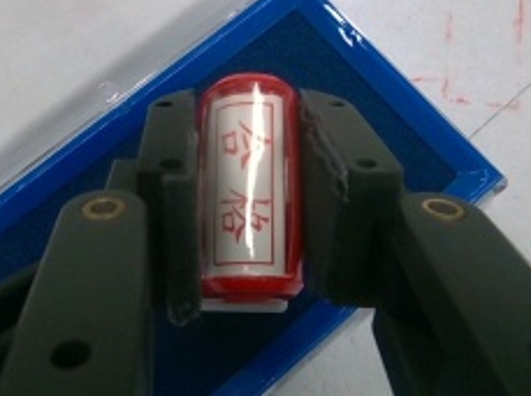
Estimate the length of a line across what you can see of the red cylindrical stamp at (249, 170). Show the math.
Real span ≈ 5.0 cm
Edges: (247, 74), (252, 308)
Apparent span = √((252 − 247)² + (308 − 74)²) = 234 px
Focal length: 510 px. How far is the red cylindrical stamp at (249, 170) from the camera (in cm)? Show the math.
Distance = focal length × real span ÷ apparent span = 510 × 5.0 ÷ 234 = 10.9 cm
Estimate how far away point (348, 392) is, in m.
0.137
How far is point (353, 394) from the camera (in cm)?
13.6
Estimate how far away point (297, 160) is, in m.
0.108
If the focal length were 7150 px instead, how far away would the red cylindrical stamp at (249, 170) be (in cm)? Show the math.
Distance = focal length × real span ÷ apparent span = 7150 × 5.0 ÷ 234 = 152.8 cm
